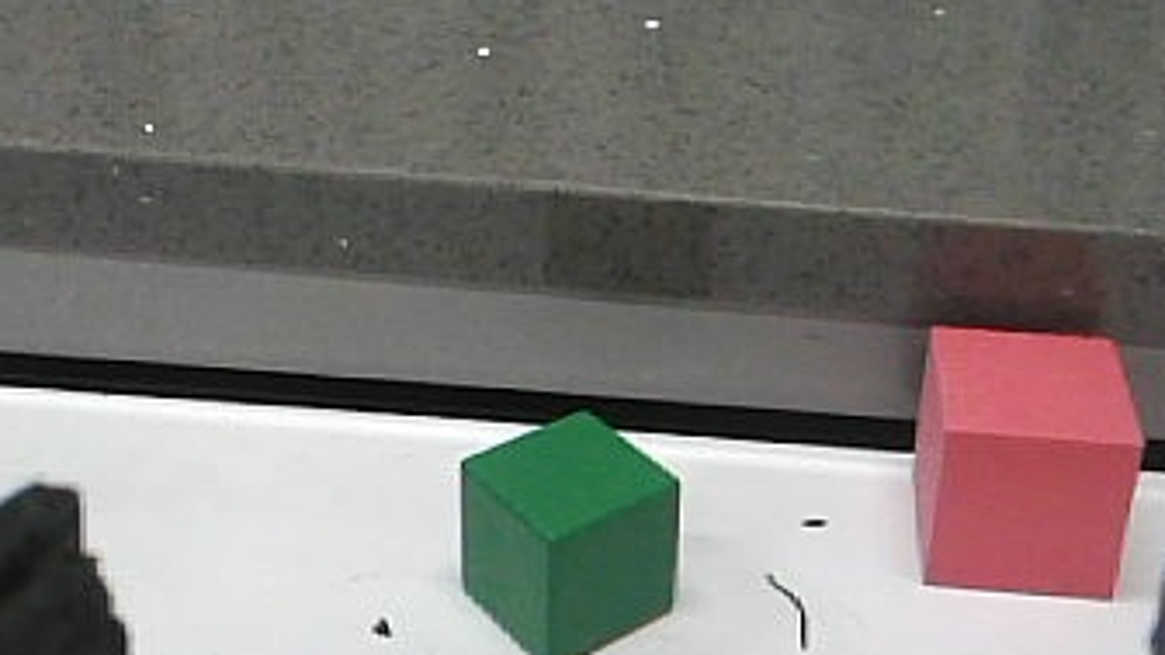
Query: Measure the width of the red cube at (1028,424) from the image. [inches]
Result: ~3 inches
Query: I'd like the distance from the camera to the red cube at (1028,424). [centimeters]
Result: ~51 centimeters
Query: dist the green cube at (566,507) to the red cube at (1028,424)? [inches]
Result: ~6 inches
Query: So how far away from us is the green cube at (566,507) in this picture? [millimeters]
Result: ~486 millimeters
